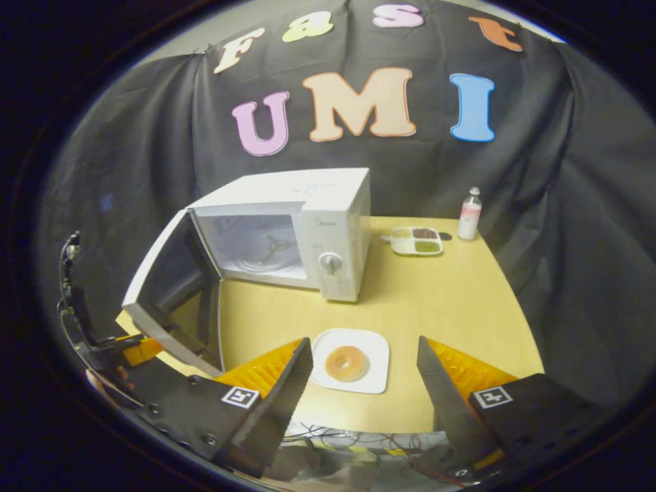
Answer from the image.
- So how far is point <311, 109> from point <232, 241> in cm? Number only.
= 57.6
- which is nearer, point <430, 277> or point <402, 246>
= point <430, 277>
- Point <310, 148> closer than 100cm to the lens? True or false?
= true
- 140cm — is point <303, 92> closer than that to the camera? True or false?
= true
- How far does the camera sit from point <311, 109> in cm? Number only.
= 63.3
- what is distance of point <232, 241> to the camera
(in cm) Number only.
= 65.2
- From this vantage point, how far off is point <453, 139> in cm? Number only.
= 56.1
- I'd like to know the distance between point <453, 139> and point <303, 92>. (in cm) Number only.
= 56.5
